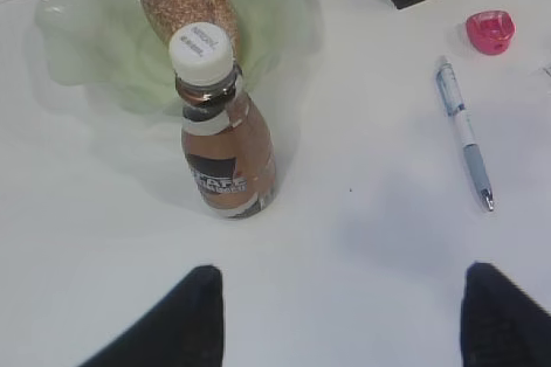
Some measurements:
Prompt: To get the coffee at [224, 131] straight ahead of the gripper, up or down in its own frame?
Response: down

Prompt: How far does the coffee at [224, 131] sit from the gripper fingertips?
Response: 23.3 cm

